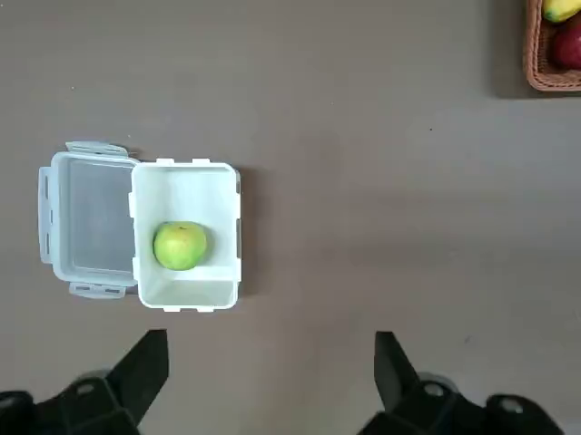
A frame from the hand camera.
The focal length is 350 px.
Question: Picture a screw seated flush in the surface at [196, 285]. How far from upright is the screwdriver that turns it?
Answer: 81 degrees

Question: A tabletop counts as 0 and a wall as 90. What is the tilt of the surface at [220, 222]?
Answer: 1 degree

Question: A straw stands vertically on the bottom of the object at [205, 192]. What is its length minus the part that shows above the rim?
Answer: 101 millimetres

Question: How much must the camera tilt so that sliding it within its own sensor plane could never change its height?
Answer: 7 degrees

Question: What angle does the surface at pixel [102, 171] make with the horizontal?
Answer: 4 degrees

